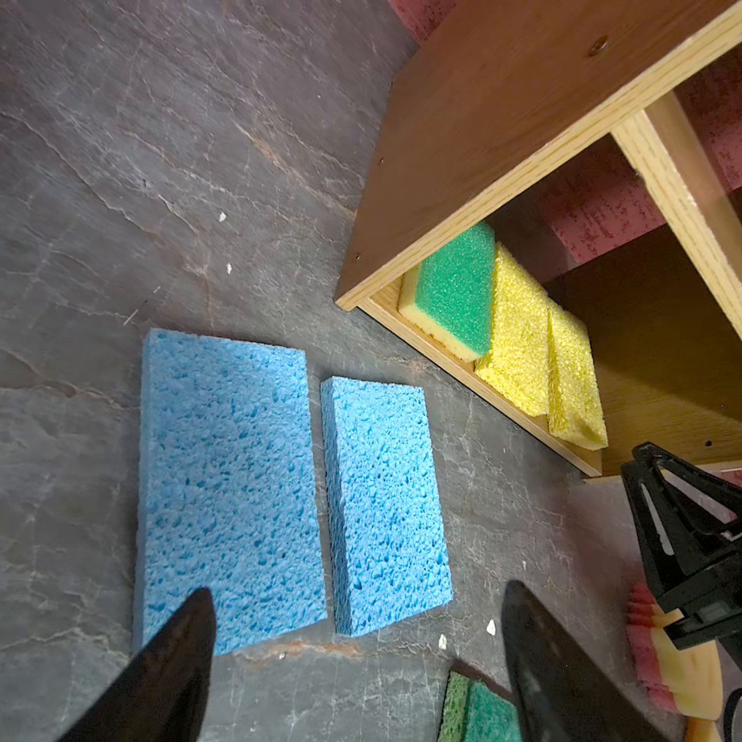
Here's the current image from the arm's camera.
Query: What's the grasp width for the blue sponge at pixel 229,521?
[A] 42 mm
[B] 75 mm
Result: B
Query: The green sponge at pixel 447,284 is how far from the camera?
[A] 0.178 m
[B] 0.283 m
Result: B
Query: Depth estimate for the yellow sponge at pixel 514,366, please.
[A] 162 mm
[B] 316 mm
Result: B
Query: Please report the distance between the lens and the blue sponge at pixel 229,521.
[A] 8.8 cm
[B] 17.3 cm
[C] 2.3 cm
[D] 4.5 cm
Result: B
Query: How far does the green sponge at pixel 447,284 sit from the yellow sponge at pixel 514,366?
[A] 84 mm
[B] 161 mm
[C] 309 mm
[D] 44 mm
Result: A
